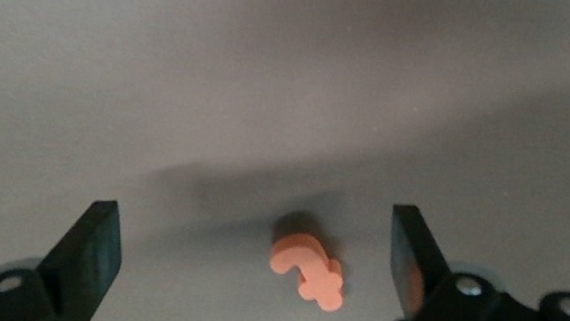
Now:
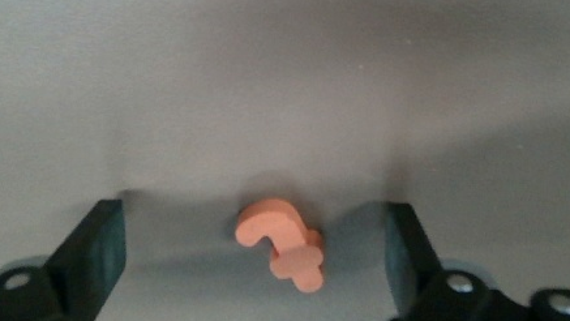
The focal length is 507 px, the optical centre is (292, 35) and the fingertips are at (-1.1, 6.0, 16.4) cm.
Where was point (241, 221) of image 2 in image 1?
[275, 253]
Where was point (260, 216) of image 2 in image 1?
[291, 250]
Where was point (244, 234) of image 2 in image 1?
[277, 263]
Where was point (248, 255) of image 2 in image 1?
[279, 278]
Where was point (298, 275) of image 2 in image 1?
[321, 297]
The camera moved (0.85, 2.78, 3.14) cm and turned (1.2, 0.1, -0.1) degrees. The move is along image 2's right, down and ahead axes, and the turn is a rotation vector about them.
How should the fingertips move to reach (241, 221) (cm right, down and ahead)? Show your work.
Match in image 1: (275, 253)
Lens distortion: small
Corrected for the turn = (275, 253) rotated by (-1.2, -0.1, 0.1) degrees = (274, 266)
Disparity in y = 266 − 221 = 45 px
Pixels from centre = 266 − 35 = 231 px
Depth = (focal length × move down − pixels from centre × move ahead) ÷ disparity = (507 × 2.78 − 231 × 3.14) ÷ 45 = (1409.46 − 725.34) ÷ 45 = 684.12 ÷ 45 = 15.2 cm
Right of the camera = (x − centre x) × depth ÷ focal length = (241 − 292) × 15.2 ÷ 507 = -1.5 cm
Down from the camera = (y − centre y) × depth ÷ focal length = (221 − 35) × 15.2 ÷ 507 = 5.6 cm
From the fingertips = (right, down, depth) − fingertips = (-1.5, 5.6, 15.2) − (-1.1, 6.0, 16.4) = (-0.4, -0.4, -1.2) cm
Between the fingers? yes
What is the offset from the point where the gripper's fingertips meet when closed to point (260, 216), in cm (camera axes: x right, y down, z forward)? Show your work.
Match in image 1: (291, 250)
Lens distortion: small
Corrected for the turn = (291, 250) rotated by (-1.2, -0.1, 0.1) degrees = (290, 263)
Disparity in y = 263 − 216 = 47 px
Pixels from centre = 263 − 35 = 228 px
Depth = (focal length × move down − pixels from centre × move ahead) ÷ disparity = (507 × 2.78 − 228 × 3.14) ÷ 47 = (1409.46 − 715.92) ÷ 47 = 693.54 ÷ 47 = 14.8 cm
Right of the camera = (x − centre x) × depth ÷ focal length = (260 − 292) × 14.8 ÷ 507 = -0.9 cm
Down from the camera = (y − centre y) × depth ÷ focal length = (216 − 35) × 14.8 ÷ 507 = 5.3 cm
From the fingertips = (right, down, depth) − fingertips = (-0.9, 5.3, 14.8) − (-1.1, 6.0, 16.4) = (0.2, -0.7, -1.6) cm
Between the fingers? yes
